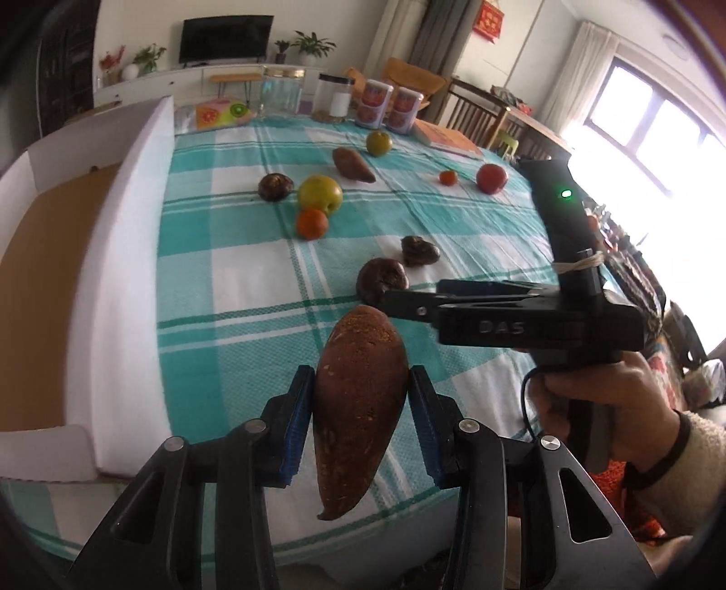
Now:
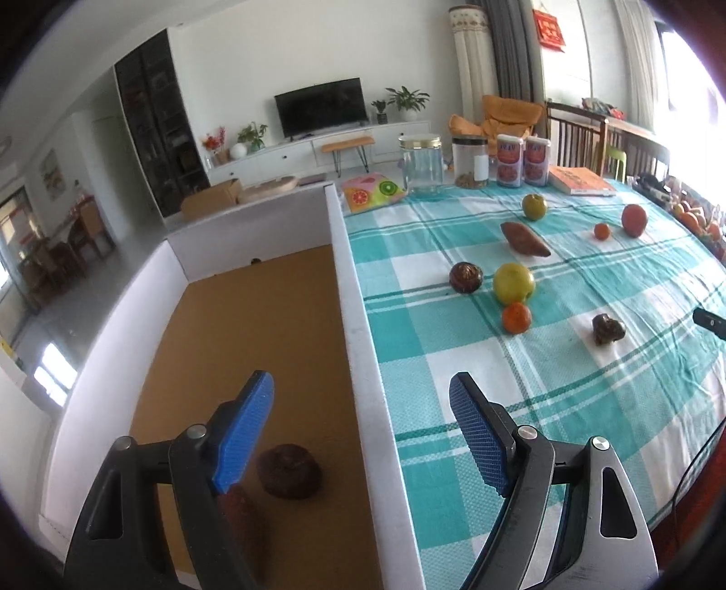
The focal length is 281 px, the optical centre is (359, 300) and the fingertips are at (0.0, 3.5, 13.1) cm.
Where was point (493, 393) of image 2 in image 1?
[269, 290]
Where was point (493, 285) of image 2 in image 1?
[298, 195]
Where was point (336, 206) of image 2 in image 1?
[160, 117]
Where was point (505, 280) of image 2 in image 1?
[307, 188]
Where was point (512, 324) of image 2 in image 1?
[304, 228]
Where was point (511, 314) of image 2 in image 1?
[304, 218]
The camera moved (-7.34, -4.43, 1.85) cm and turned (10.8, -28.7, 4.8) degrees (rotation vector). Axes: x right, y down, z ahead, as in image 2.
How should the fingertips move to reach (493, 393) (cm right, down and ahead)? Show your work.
In image 1: (269, 290)
Lens distortion: too large to triangulate
Depth ≈ 21.6 cm
Right of the camera ≈ 11.7 cm
Down from the camera ≈ 8.2 cm
Offset = (right, down, depth) - fingertips = (11.7, 8.2, 21.6) - (0.0, 3.5, 13.1) = (11.7, 4.7, 8.5) cm
Between the fingers? no
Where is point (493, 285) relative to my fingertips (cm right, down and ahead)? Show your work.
In image 1: (298, 195)
Lens distortion: too large to triangulate
Depth ≈ 28.7 cm
Right of the camera ≈ 14.9 cm
Down from the camera ≈ -1.7 cm
Offset = (right, down, depth) - fingertips = (14.9, -1.7, 28.7) - (0.0, 3.5, 13.1) = (14.9, -5.2, 15.6) cm
Between the fingers? no
